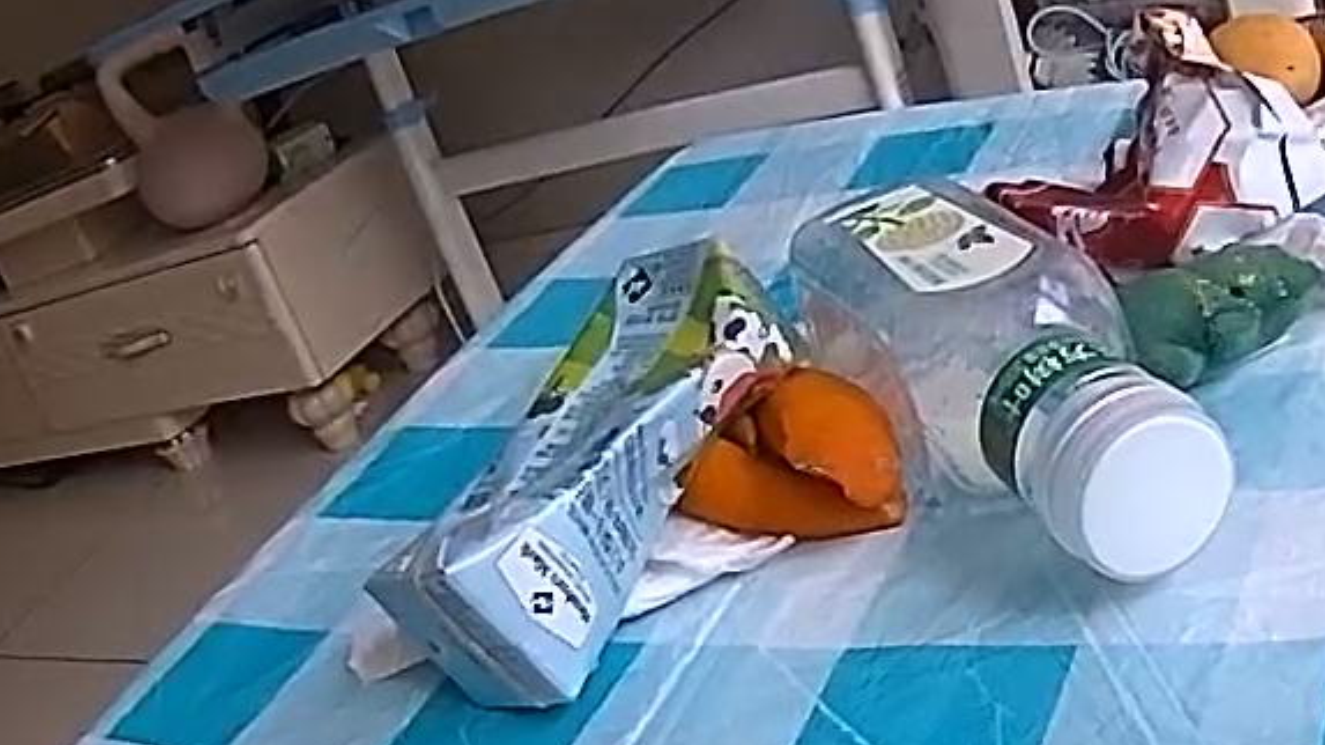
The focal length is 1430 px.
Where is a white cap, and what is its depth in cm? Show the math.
Position in the image: (1127, 468)
Edges: (1051, 398), (1198, 545)
Size in the image = sqrt((1198 - 1051)^2 + (545 - 398)^2) = 208 px
Real size ≈ 4.3 cm
Distance = focal length * real size / size in the image = 1430 * 4.3 / 208 = 29.6 cm
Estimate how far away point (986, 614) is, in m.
0.316
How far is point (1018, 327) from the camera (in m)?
0.322
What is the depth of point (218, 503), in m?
1.662
